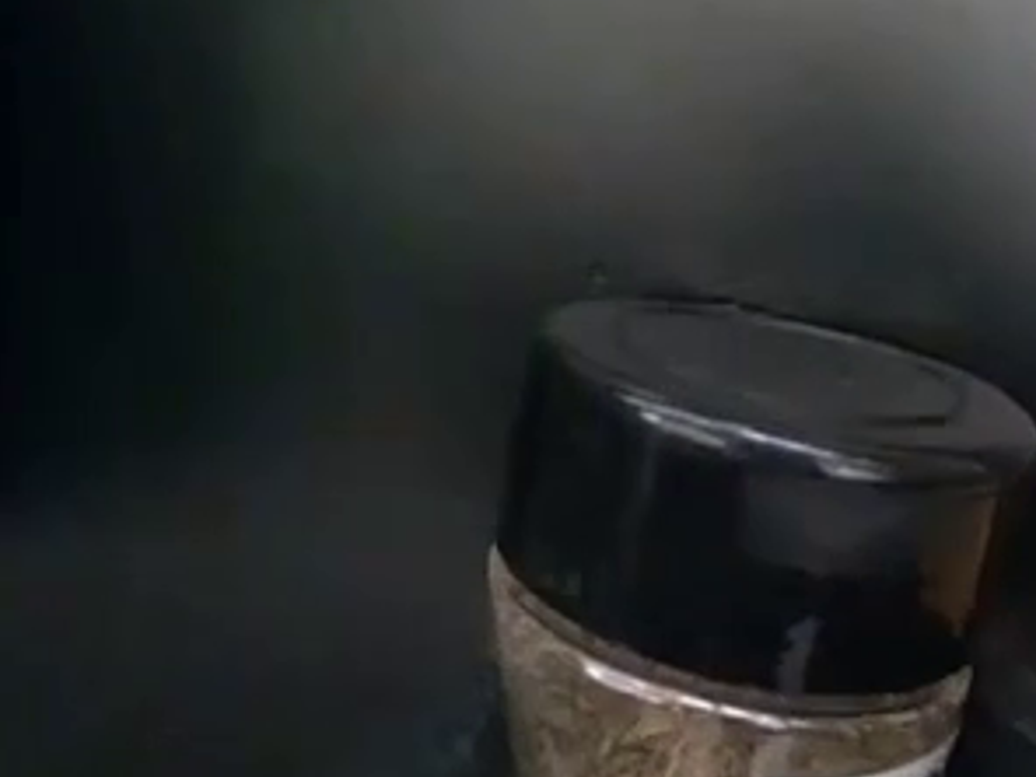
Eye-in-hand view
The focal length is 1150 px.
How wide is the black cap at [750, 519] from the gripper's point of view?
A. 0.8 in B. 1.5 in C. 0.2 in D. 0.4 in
B. 1.5 in
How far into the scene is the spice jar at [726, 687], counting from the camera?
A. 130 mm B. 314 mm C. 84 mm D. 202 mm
C. 84 mm
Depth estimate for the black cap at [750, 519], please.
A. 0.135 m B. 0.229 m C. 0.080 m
C. 0.080 m
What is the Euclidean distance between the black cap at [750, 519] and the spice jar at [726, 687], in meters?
0.013 m
